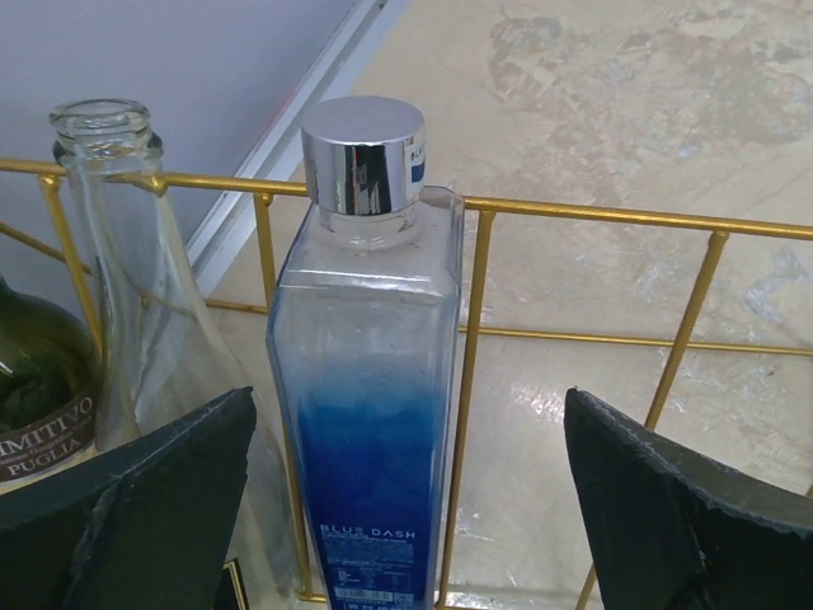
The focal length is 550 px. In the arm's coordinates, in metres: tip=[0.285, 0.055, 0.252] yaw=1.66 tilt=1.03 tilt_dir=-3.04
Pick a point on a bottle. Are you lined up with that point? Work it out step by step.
Bottle: pixel (363, 318)
Spot straight below the gripper: (413, 401)
Offset right in the picture ≈ -0.013 m
Offset up in the picture ≈ 0.023 m
Picture right, in the arm's axes = (cos(yaw), sin(yaw)) = (cos(1.66), sin(1.66)) = (-0.089, 0.996)
Picture up, in the arm's axes = (-sin(yaw), cos(yaw)) = (-0.996, -0.089)
Move = offset right × picture right + offset up × picture up = -0.013 × (-0.089, 0.996) + 0.023 × (-0.996, -0.089) = (-0.022, -0.015) m
New position = tip + move = (0.285, 0.055) + (-0.022, -0.015) = (0.263, 0.040) m
Distance to move = √((-0.022)² + (-0.015)²) = 0.027 m
Lined up (within 0.02 m)? 0.027 ≥ 0.02, so no
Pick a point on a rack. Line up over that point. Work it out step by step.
Rack: pixel (487, 206)
Spot straight below the gripper: (413, 401)
Offset right in the picture ≈ 0.025 m
Offset up in the picture ≈ 0.068 m
Picture right, in the arm's axes = (cos(yaw), sin(yaw)) = (cos(1.66), sin(1.66)) = (-0.089, 0.996)
Picture up, in the arm's axes = (-sin(yaw), cos(yaw)) = (-0.996, -0.089)
Move = offset right × picture right + offset up × picture up = 0.025 × (-0.089, 0.996) + 0.068 × (-0.996, -0.089) = (-0.070, 0.019) m
New position = tip + move = (0.285, 0.055) + (-0.070, 0.019) = (0.215, 0.074) m
Distance to move = √((-0.070)² + 0.019²) = 0.073 m
Lined up already (within 0.02 m)? 0.073 ≥ 0.02, so no
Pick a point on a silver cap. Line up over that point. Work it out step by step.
Silver cap: pixel (363, 130)
Spot straight below the gripper: (413, 401)
Offset right in the picture ≈ -0.011 m
Offset up in the picture ≈ 0.066 m
Picture right, in the arm's axes = (cos(yaw), sin(yaw)) = (cos(1.66), sin(1.66)) = (-0.089, 0.996)
Picture up, in the arm's axes = (-sin(yaw), cos(yaw)) = (-0.996, -0.089)
Move = offset right × picture right + offset up × picture up = -0.011 × (-0.089, 0.996) + 0.066 × (-0.996, -0.089) = (-0.065, -0.017) m
New position = tip + move = (0.285, 0.055) + (-0.065, -0.017) = (0.220, 0.038) m
Distance to move = √((-0.065)² + (-0.017)²) = 0.067 m
Lined up already (within 0.02 m)? 0.067 ≥ 0.02, so no
